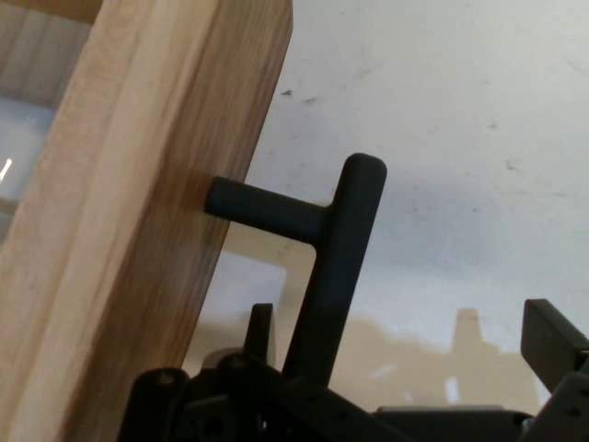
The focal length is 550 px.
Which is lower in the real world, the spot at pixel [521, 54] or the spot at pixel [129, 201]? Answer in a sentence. The spot at pixel [521, 54] is lower.
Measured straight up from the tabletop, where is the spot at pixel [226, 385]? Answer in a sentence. It's 11.9 centimeters up.
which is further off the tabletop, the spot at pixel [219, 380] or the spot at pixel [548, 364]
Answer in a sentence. It's the spot at pixel [219, 380].
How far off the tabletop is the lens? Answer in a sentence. It's 24.7 centimeters up.
